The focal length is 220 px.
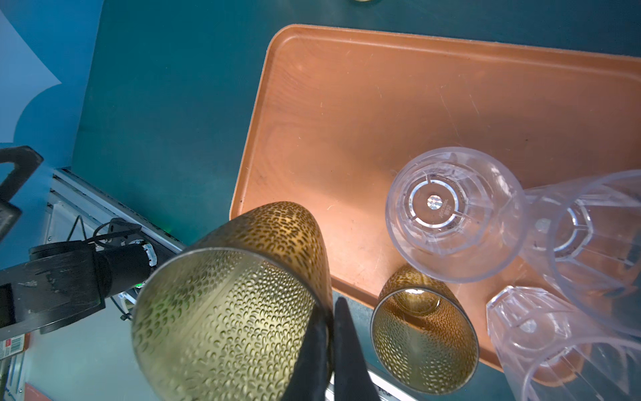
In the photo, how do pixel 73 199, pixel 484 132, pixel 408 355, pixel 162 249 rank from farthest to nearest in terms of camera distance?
pixel 73 199, pixel 162 249, pixel 484 132, pixel 408 355

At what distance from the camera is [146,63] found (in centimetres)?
38.3

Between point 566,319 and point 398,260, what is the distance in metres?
0.12

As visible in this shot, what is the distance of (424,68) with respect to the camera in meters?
0.24

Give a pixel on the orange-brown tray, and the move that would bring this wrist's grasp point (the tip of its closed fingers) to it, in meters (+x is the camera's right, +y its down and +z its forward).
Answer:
[381,104], offset (0.067, -0.134, 0.159)

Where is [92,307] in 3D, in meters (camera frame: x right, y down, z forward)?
(-0.262, 0.132, 0.256)

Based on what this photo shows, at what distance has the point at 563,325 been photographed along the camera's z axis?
14.6 centimetres

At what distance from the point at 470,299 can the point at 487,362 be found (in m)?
0.06

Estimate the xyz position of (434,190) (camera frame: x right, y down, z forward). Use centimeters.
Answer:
(11.6, 0.6, 23.5)

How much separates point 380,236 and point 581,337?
0.15 metres

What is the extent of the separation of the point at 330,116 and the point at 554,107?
212 millimetres

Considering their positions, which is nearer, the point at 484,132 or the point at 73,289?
the point at 484,132

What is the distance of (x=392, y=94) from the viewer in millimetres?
250

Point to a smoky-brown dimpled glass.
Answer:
(229, 312)

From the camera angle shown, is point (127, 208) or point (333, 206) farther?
point (127, 208)

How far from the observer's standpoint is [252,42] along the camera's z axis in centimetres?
31.3

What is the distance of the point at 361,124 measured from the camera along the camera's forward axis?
0.26 metres

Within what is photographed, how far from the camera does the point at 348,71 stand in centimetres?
26.6

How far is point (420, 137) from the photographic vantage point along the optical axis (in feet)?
0.79
